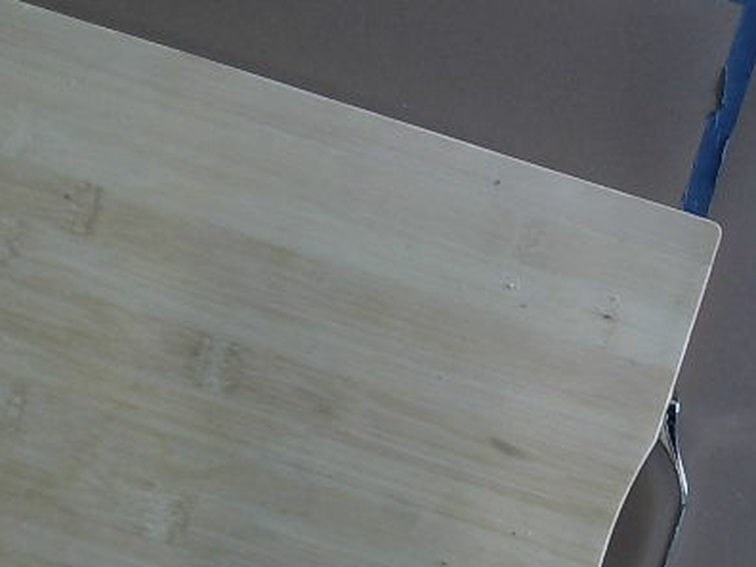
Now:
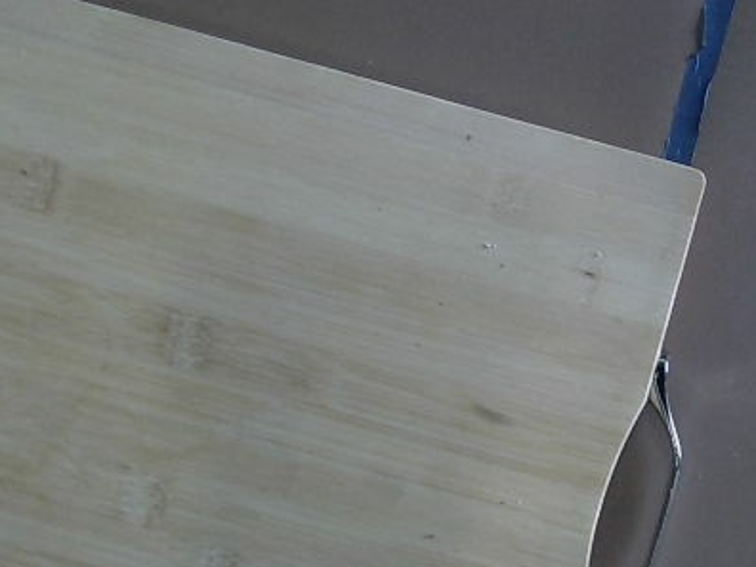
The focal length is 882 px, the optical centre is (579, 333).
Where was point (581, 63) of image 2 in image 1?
[606, 116]
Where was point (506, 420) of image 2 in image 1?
[521, 454]
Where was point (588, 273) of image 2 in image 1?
[606, 316]
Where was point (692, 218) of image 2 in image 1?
[707, 268]
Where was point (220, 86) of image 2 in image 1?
[261, 123]
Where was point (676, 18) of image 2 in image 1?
[699, 76]
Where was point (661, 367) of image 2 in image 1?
[672, 408]
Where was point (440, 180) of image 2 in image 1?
[467, 221]
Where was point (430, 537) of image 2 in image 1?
[442, 564]
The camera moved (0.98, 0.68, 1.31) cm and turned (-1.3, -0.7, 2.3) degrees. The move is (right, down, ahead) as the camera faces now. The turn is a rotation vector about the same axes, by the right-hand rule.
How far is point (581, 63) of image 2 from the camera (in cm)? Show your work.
In image 1: (606, 116)
Lens distortion: small
Corrected for the turn = (606, 116) rotated by (1.3, 0.7, -2.3) degrees = (608, 93)
Parallax in y = 93 - 63 = 30 px
Pixels from centre = 93 - 333 = -240 px
Depth = (focal length * move down - pixels from centre * move ahead) / parallax = (882 * 0.68 - (-240) * 1.31) / 30 = (599.76 - (-314.4)) / 30 = 914.16 / 30 = 30.5 cm
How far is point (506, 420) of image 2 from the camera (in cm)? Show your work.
In image 1: (521, 454)
Lens distortion: small
Corrected for the turn = (521, 454) rotated by (1.3, 0.7, -2.3) degrees = (536, 436)
Parallax in x = 536 - 506 = 30 px
Pixels from centre = 536 - 579 = -43 px
Depth = (focal length * move right - pixels from centre * move ahead) / parallax = (882 * 0.98 - (-43) * 1.31) / 30 = (864.36 - (-56.33)) / 30 = 920.69 / 30 = 30.7 cm
